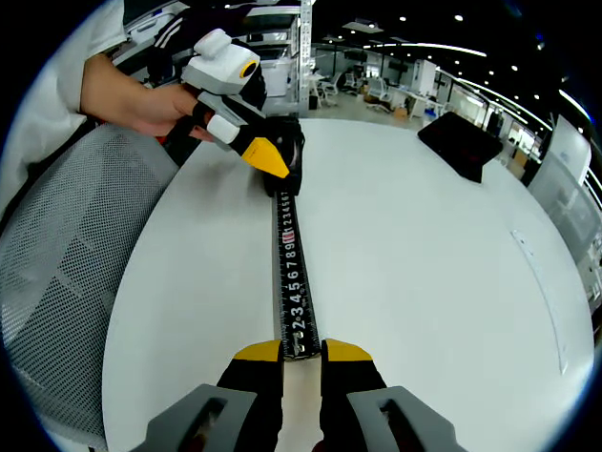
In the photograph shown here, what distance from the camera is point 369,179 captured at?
276mm

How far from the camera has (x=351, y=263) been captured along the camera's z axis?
17.5 cm

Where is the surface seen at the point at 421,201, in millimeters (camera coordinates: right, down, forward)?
(167, -36, 246)

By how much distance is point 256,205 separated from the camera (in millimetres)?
232

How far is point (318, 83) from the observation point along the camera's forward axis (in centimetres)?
353.2

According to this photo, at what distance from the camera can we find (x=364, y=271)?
16.9cm

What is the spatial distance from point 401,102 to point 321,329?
4.748 m

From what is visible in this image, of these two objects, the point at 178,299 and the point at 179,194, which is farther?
the point at 179,194

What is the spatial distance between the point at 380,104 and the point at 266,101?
3.789 m

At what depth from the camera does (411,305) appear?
0.144 meters

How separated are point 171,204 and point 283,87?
108.3cm

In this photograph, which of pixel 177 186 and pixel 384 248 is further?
pixel 177 186

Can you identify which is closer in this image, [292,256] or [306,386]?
[306,386]

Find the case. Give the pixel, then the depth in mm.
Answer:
[285, 151], 217 mm

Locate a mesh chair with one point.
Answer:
[52,274]

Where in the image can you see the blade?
(293, 283)

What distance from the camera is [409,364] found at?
0.354 ft

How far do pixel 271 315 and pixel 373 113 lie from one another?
4058mm

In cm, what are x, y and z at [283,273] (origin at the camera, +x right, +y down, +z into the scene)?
(-1.3, 3.6, 15.1)

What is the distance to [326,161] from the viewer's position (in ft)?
1.015
